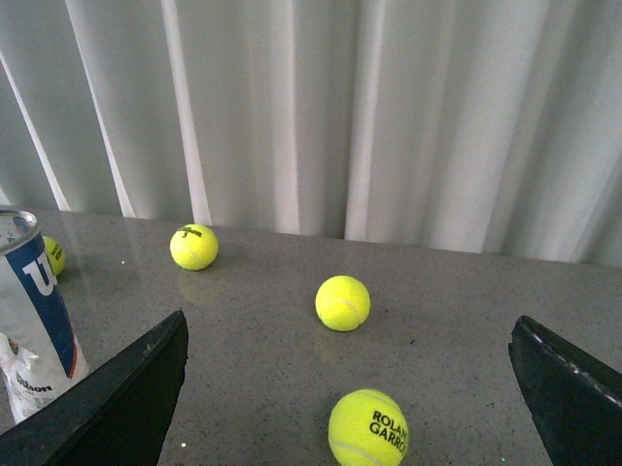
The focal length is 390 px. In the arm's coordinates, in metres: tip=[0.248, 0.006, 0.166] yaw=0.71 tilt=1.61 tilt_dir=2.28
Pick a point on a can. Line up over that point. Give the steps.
Can: pixel (34, 310)
Spot straight below the gripper: below the image
Error right in the image ≈ -0.196 m
Error up in the image ≈ 0.128 m
Image right, in the arm's axes = (cos(yaw), sin(yaw)) = (cos(0.71), sin(0.71)) = (0.758, 0.652)
Image up, in the arm's axes = (-sin(yaw), cos(yaw)) = (-0.652, 0.758)
Move = error right × image right + error up × image up = -0.196 × (0.758, 0.652) + 0.128 × (-0.652, 0.758) = (-0.232, -0.031) m
Goal = tip + move = (0.248, 0.006) + (-0.232, -0.031) = (0.016, -0.025) m
Distance to move = √((-0.232)² + (-0.031)²) = 0.234 m
Lined up to begin with (within 0.02 m)? 0.234 ≥ 0.02, so no
